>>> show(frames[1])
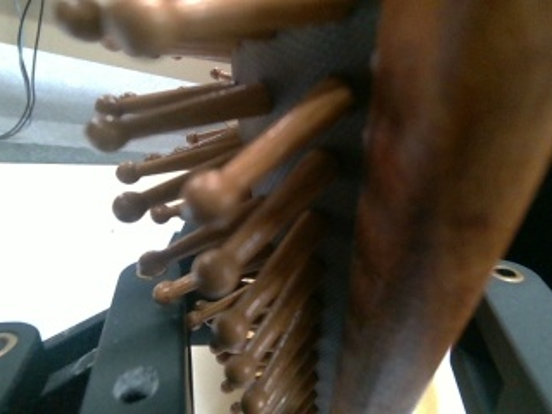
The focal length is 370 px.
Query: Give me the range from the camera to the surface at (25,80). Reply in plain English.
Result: I'd say 1.185 meters.
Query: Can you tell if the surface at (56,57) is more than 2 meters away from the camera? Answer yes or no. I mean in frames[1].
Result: no
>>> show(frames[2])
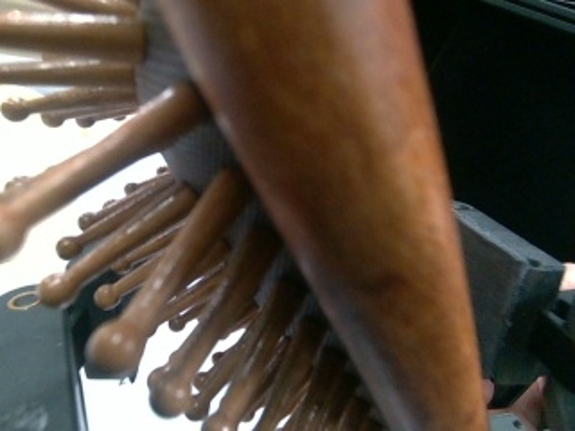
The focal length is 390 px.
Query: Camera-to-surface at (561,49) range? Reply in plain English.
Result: I'd say 0.933 meters.
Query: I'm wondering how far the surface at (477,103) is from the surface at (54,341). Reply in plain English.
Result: Close to 1.154 meters.
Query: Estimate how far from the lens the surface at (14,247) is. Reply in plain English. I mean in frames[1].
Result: Approximately 0.217 meters.
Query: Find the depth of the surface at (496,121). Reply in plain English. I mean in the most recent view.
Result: Close to 1.032 meters.
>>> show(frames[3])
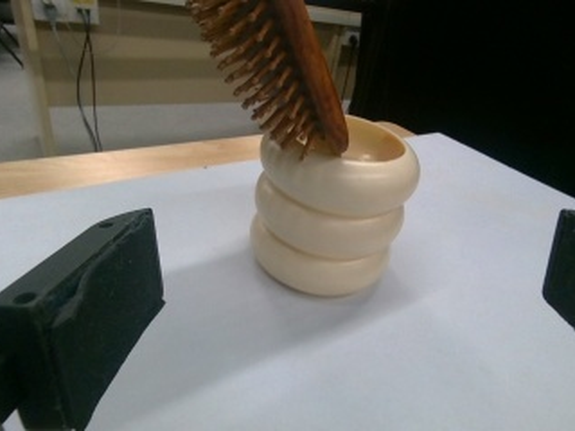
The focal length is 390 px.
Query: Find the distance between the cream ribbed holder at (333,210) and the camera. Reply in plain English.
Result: Looks like 0.222 meters.
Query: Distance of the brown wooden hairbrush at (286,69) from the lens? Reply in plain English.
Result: The brown wooden hairbrush at (286,69) sits about 0.174 meters away.
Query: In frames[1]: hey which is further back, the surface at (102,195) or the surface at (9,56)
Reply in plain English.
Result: Probably the surface at (9,56).
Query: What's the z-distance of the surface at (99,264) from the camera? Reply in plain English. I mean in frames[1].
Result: 0.233 meters.
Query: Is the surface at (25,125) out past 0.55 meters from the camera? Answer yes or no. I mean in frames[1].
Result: yes
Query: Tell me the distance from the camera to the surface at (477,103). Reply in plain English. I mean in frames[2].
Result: The surface at (477,103) sits about 1.042 meters away.
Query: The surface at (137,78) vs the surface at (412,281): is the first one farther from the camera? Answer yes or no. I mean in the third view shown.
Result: yes
